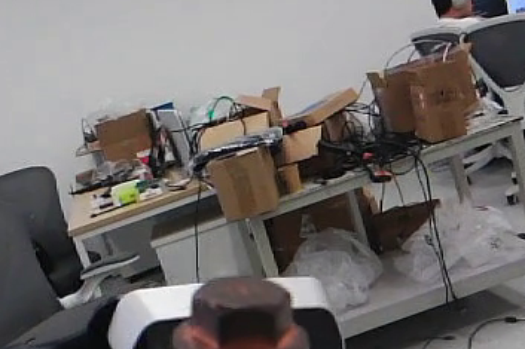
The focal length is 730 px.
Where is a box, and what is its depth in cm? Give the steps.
Location: (244, 178)
Endpoints: (236, 154), (256, 215)
Size in pixels = √((256 - 236)² + (215 - 154)²) = 64 px
Real size ≈ 19.2 cm
Distance from the camera = focal length · real size / size in pixels = 730 · 19.2 / 64 = 219.0 cm
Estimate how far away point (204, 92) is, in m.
3.898
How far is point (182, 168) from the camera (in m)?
3.225
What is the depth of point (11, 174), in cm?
364.0
